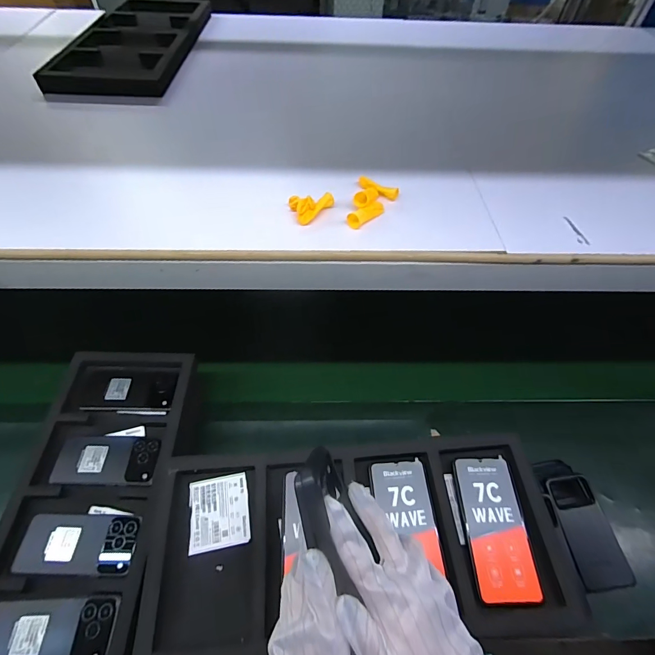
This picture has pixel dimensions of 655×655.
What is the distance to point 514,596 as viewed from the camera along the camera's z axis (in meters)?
0.431

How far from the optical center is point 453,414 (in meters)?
0.784

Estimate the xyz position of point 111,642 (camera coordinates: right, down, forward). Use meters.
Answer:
(-0.270, 0.393, 0.470)

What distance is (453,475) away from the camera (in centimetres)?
51.1

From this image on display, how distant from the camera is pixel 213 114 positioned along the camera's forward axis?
0.794m

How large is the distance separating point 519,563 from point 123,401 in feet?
2.117

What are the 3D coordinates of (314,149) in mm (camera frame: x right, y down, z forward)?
(-31, -420, 885)

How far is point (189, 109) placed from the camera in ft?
2.537

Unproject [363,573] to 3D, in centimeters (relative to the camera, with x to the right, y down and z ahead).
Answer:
(2.6, 18.2, 27.9)

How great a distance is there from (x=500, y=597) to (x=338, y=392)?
25.07 inches

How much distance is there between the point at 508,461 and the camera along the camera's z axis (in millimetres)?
518

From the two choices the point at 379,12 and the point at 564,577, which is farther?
the point at 379,12

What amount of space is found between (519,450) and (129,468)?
58.8 cm

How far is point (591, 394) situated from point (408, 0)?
1.940 meters

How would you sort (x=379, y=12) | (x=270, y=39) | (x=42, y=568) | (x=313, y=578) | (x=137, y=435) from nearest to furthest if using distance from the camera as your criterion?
(x=313, y=578) < (x=42, y=568) < (x=137, y=435) < (x=270, y=39) < (x=379, y=12)

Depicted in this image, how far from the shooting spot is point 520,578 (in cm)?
44.4

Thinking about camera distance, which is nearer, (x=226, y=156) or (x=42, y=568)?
(x=42, y=568)

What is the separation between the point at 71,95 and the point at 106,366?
1.710 ft

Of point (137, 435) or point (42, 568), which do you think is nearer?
point (42, 568)

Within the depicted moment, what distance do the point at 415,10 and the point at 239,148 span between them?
1666mm

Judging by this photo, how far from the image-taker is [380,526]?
1.039ft

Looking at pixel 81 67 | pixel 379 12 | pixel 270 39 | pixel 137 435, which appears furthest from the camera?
pixel 379 12

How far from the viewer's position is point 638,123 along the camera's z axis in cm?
118.0
